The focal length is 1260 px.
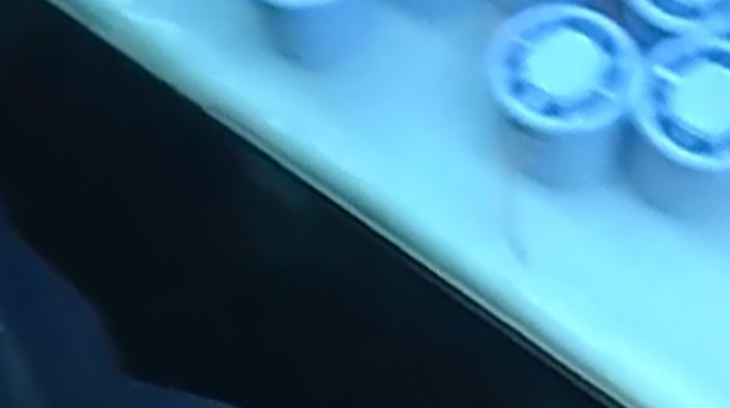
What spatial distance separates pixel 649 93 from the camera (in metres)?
0.476

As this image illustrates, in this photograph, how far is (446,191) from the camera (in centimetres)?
51.7

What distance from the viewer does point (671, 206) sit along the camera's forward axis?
518mm

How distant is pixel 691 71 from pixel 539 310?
113 millimetres

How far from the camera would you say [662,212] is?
1.695 feet

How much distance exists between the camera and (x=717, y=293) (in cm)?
51.0

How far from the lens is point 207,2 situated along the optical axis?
57.3cm

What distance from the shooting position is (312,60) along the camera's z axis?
1.819ft

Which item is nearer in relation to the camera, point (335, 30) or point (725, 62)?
point (725, 62)

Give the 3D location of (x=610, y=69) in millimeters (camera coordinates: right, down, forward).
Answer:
(95, -52, 481)

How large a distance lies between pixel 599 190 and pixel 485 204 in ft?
0.159

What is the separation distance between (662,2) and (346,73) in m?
0.139

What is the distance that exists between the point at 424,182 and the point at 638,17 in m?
0.110

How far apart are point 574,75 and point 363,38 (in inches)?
4.32

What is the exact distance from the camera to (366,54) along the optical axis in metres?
0.546

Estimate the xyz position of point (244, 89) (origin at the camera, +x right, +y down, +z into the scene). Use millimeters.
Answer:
(-53, -50, 556)

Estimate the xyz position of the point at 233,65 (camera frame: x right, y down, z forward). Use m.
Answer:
(-0.058, -0.061, 0.560)

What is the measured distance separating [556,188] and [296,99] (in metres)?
0.121

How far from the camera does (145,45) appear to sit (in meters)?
0.573

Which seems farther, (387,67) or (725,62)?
(387,67)
